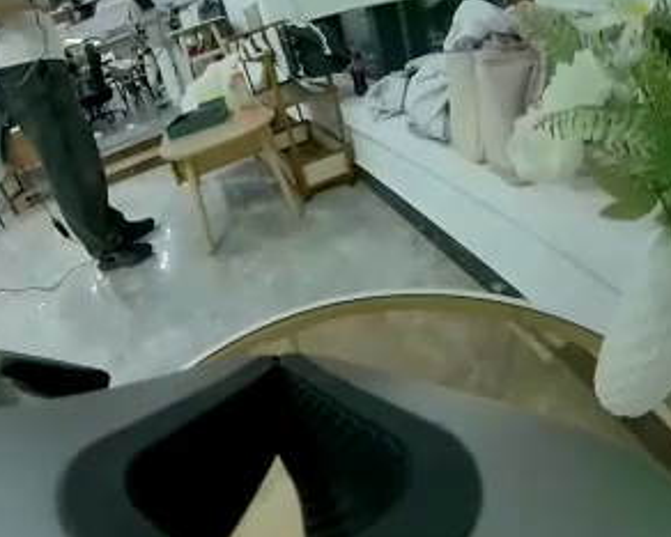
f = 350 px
<question>At which pixel can you see a person, and how far away, in centimetres?</question>
<answer>column 26, row 44, 77 cm</answer>
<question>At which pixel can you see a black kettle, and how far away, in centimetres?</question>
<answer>I don't see any black kettle in this image.</answer>
